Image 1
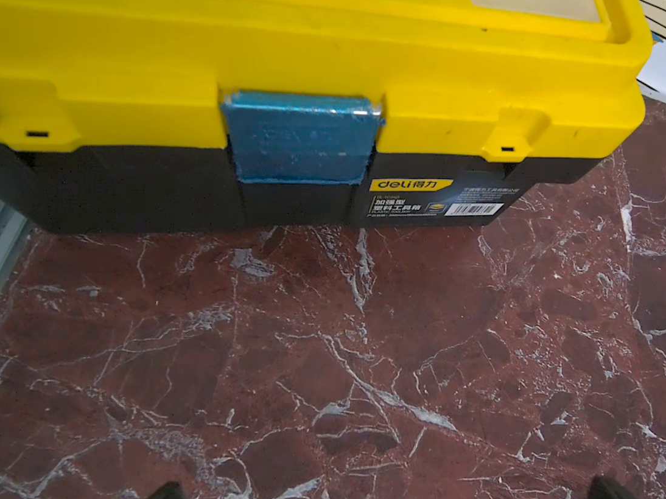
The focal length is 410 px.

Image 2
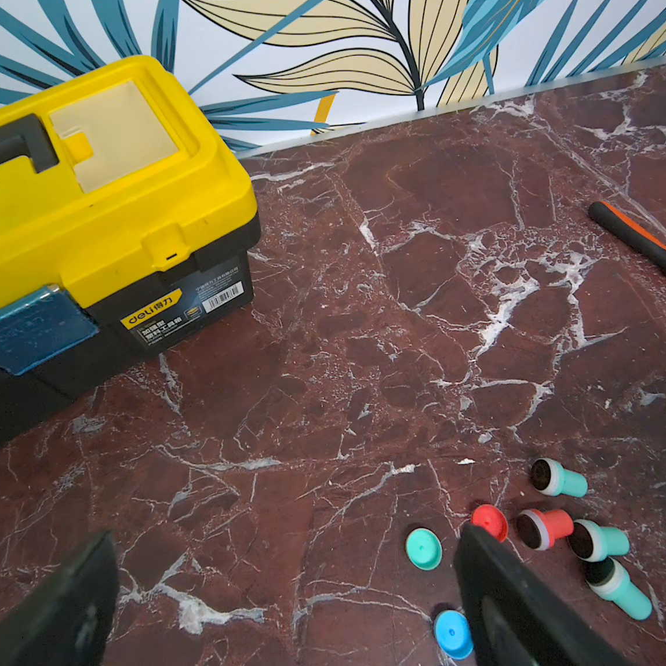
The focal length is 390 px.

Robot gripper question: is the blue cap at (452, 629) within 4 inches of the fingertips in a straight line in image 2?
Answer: No.
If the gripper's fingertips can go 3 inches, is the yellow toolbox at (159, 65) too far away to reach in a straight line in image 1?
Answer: Yes.
